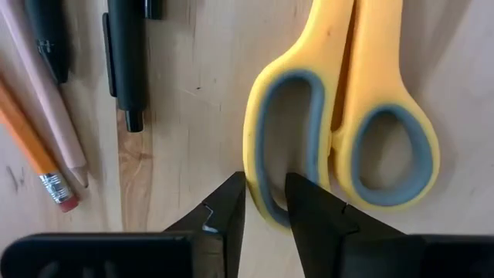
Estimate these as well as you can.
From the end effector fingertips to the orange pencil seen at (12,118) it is 11.0 centimeters.
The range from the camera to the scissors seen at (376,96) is 8.9 centimeters.
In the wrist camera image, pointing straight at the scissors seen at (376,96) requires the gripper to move up.
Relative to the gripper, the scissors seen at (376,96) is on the right.
